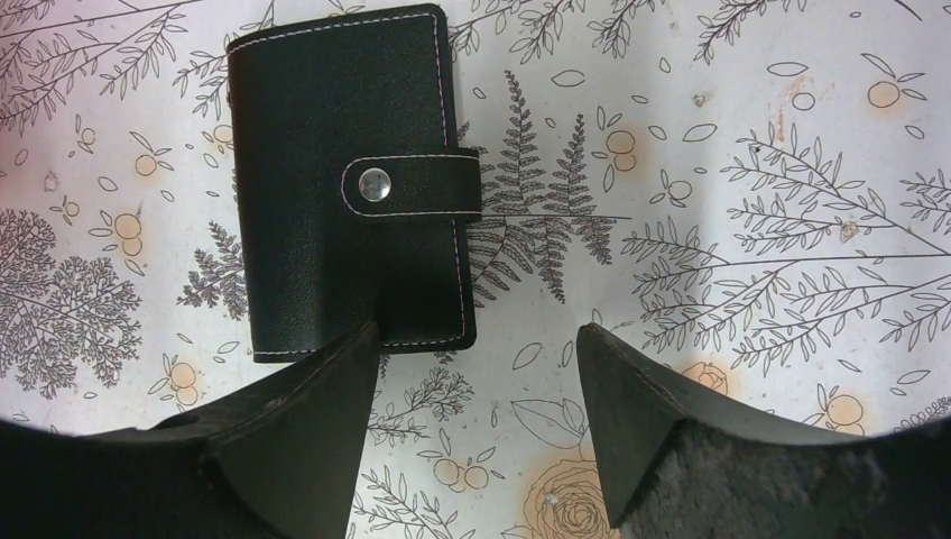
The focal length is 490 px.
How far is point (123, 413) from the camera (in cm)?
18.4
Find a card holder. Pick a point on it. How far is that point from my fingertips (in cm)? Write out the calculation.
Where the fingertips would meet: pixel (477, 335), depth ≈ 14.9 cm
Card holder: pixel (358, 174), depth ≈ 14.2 cm
Ahead = object depth - fingertip depth = 14.2 - 14.9 = -0.7 cm
Right of the fingertips ≈ -3.5 cm
Down from the fingertips ≈ -4.8 cm
Total distance = √(ahead² + right² + down²) = √((-0.7)² + (-3.5)² + (-4.8)²) = 6.0 cm
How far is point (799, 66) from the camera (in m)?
0.148
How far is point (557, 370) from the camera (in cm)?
16.1
